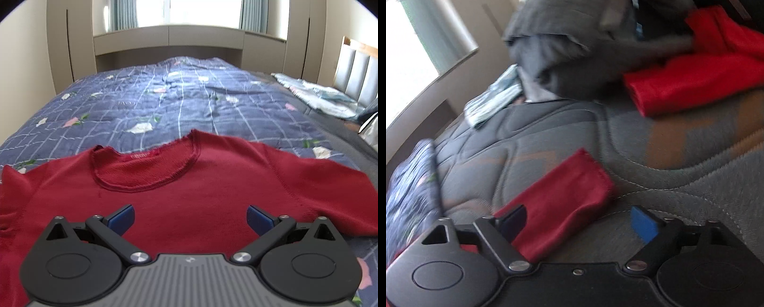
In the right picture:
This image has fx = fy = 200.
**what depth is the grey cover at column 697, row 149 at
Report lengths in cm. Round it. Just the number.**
18

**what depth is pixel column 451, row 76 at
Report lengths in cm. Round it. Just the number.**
135

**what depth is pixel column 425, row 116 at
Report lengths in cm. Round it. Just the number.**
128

